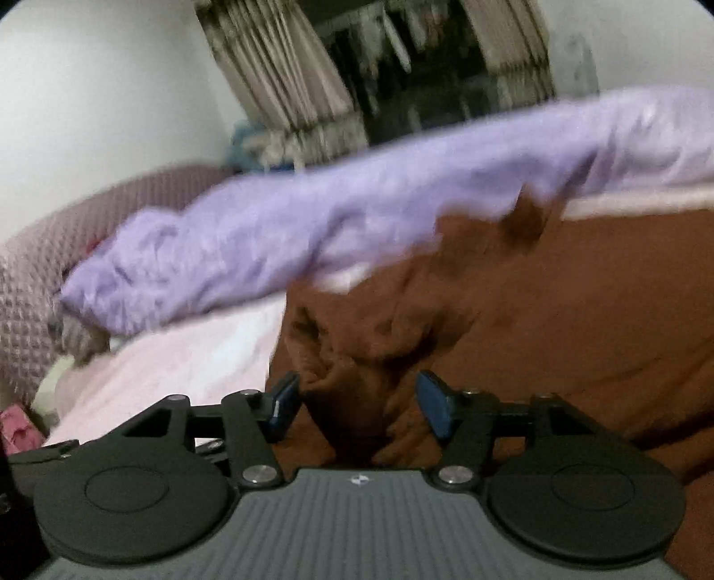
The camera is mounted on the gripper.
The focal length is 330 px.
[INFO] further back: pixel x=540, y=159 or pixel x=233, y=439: pixel x=540, y=159
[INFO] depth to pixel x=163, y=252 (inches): 31.1
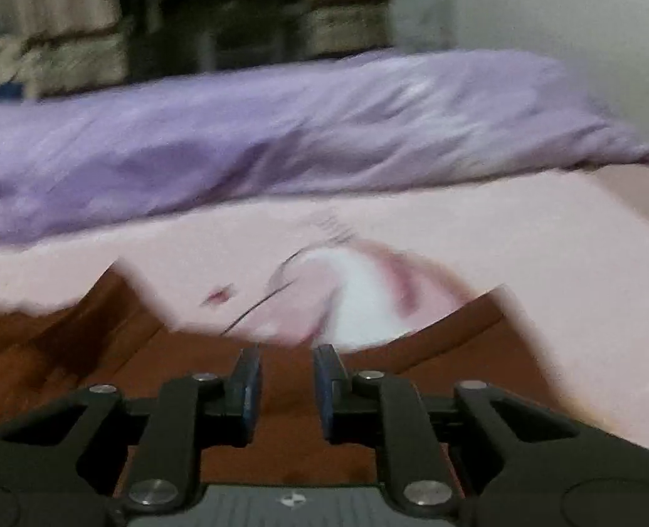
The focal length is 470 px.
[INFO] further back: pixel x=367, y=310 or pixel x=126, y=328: pixel x=367, y=310
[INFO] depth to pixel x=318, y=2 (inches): 87.6
